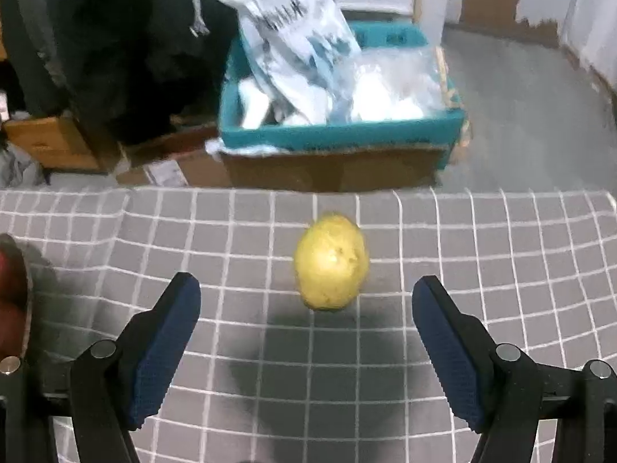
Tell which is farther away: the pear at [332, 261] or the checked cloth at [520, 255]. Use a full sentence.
Given the pear at [332, 261] and the checked cloth at [520, 255], the farther one from the lens is the checked cloth.
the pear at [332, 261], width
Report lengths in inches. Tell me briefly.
The true width of the pear at [332, 261] is 2.3 inches.
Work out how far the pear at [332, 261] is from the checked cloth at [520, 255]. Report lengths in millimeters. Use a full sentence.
The direct distance between the pear at [332, 261] and the checked cloth at [520, 255] works out to 203 millimeters.
